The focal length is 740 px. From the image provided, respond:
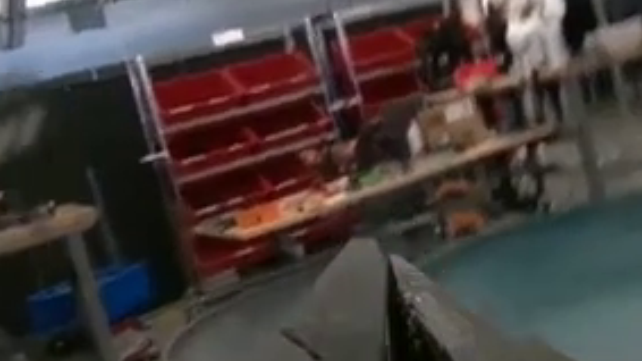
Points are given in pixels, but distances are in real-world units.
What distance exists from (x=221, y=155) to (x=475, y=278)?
373.6 centimetres

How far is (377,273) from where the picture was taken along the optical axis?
0.305 ft

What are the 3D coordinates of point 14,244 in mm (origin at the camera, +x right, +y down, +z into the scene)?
(-1134, 234, 2681)

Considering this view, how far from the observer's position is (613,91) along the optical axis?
4.502 meters

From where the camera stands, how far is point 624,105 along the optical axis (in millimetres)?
4509

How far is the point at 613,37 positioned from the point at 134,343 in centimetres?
287.5

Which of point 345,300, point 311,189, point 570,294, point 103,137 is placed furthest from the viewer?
point 103,137

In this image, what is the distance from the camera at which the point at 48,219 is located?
2859 millimetres

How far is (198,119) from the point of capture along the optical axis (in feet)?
12.958

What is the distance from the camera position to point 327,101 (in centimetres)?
415.0

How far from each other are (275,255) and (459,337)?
123.10 inches

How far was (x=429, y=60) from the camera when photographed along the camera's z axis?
431.3 cm

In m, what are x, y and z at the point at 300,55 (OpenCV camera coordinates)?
(-0.122, -0.726, 4.213)

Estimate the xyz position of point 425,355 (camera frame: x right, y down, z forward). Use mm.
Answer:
(11, 19, 81)

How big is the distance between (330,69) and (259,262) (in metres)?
1.455

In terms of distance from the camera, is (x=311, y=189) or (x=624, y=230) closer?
(x=624, y=230)

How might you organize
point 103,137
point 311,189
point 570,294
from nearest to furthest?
point 570,294, point 311,189, point 103,137

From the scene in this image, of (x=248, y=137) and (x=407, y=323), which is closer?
(x=407, y=323)

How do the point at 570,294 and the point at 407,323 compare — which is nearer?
the point at 407,323

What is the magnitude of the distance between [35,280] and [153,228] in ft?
2.217

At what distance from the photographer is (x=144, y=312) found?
386.0 centimetres

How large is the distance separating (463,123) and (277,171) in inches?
41.12

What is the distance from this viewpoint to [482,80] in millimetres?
3952
